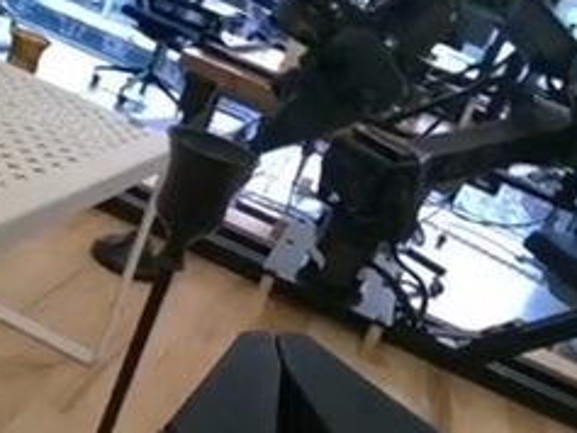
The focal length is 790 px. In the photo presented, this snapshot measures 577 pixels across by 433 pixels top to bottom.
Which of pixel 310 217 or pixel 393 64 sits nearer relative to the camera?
pixel 393 64

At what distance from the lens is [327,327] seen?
2.411ft

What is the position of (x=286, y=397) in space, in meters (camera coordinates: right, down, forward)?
(0.000, 0.020, 0.086)

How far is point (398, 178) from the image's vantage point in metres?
0.722

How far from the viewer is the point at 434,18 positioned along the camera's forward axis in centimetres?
66.7

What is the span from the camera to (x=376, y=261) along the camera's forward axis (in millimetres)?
759

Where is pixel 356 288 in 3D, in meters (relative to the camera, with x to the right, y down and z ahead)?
(0.063, 0.069, 0.761)

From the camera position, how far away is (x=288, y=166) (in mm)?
842

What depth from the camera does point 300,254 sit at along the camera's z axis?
780 mm

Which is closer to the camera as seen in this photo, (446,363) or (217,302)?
(217,302)

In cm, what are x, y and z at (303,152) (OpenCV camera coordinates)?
(1.1, -5.8, 72.7)

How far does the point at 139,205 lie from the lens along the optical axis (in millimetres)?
788

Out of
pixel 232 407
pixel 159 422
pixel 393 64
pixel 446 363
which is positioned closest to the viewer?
pixel 232 407

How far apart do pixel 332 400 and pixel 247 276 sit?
68.9 centimetres

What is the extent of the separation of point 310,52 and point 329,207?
167 millimetres

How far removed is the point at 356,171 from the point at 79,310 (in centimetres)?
27.8

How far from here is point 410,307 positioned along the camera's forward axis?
771 mm

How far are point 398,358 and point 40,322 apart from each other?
0.340 meters

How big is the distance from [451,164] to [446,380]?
0.649 feet

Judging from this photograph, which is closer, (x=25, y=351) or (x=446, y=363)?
(x=25, y=351)

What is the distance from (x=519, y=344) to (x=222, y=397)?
0.703m

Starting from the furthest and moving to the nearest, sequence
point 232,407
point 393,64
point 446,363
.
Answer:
point 446,363 → point 393,64 → point 232,407

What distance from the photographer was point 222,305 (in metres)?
0.681
